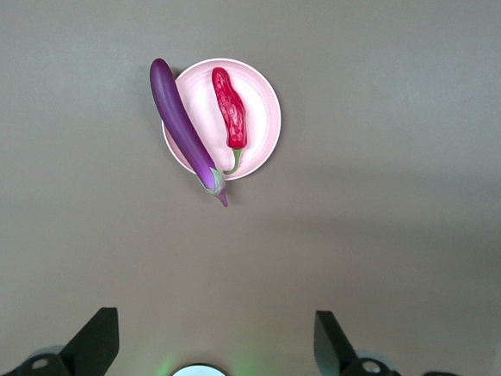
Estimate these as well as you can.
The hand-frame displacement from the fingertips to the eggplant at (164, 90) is 10.0 cm left, 20.3 cm up and 35.5 cm forward.
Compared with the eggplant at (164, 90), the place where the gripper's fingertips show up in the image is lower.
